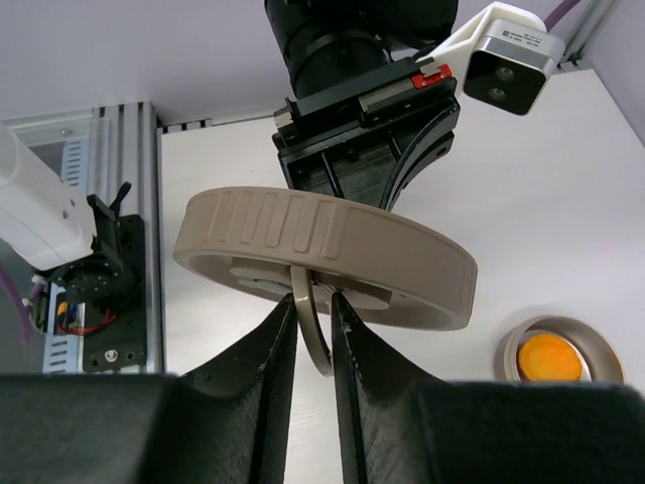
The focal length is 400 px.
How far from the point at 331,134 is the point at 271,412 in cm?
16.4

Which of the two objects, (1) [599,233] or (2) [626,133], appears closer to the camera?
(1) [599,233]

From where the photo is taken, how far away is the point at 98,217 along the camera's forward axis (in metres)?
0.389

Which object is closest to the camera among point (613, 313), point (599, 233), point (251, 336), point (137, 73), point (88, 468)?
point (88, 468)

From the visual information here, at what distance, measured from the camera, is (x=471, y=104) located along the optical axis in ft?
1.993

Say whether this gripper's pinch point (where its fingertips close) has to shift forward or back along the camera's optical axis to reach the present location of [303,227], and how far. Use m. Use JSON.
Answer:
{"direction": "back", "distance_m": 0.034}

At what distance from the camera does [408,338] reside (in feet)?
1.518

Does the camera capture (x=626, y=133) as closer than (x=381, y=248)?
No

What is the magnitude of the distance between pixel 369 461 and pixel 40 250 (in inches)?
14.65

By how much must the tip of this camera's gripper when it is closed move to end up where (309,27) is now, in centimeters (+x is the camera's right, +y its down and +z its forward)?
(-0.4, -14.7, 8.0)

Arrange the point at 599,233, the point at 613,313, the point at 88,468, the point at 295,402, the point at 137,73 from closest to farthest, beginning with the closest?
the point at 88,468 → the point at 295,402 → the point at 613,313 → the point at 599,233 → the point at 137,73

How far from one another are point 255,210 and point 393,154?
118 mm

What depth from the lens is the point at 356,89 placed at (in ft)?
0.658

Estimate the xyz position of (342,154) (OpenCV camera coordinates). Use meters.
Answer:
(0.011, -0.050, 0.217)

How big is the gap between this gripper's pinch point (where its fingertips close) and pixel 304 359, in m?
0.327

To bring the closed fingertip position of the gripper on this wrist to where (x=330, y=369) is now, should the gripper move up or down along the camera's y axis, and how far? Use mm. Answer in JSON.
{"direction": "down", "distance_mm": 25}

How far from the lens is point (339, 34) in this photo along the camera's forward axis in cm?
22.2

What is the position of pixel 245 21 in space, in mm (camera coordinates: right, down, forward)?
(-105, -305, 533)

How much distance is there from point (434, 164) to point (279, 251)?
1.623 ft

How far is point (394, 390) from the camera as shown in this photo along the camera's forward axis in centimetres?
6.6

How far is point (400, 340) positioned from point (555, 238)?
0.250 m

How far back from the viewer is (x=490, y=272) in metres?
0.495

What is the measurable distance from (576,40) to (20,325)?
926 mm

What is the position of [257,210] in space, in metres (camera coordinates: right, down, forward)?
(-0.020, -0.011, 0.121)

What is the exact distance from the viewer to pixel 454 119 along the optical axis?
0.687ft

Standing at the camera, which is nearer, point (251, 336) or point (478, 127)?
point (251, 336)

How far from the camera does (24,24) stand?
484 mm
